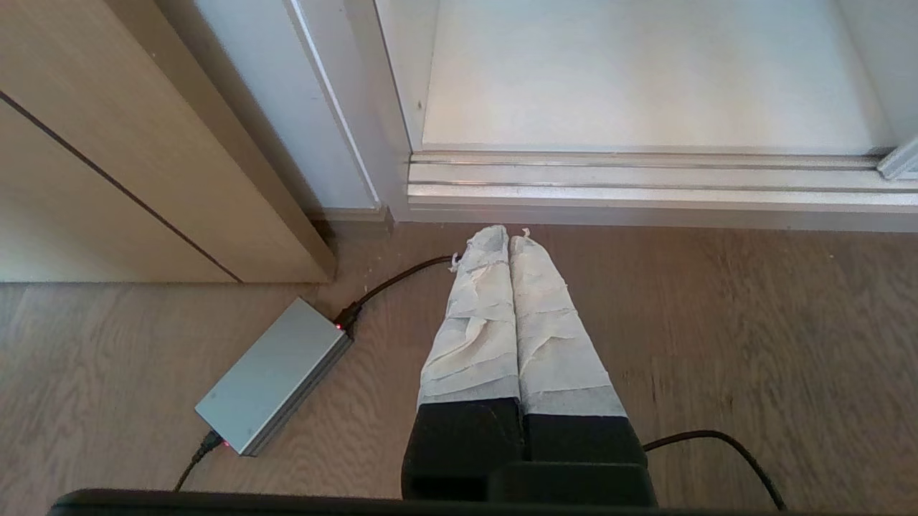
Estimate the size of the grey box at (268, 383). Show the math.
True size ~ 21.1 cm
Edge pixels: (221, 435), (327, 320)
Apparent size = sqrt((327 - 221)**2 + (435 - 320)**2) = 156 px
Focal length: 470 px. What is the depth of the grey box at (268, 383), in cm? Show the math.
Distance from the camera = focal length * true size / apparent size = 470 * 21.1 / 156 = 63.6 cm
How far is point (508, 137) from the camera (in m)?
0.804
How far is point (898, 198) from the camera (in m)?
0.724
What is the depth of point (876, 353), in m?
0.695
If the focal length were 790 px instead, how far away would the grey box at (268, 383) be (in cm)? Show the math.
Distance from the camera = focal length * true size / apparent size = 790 * 21.1 / 156 = 106.9 cm
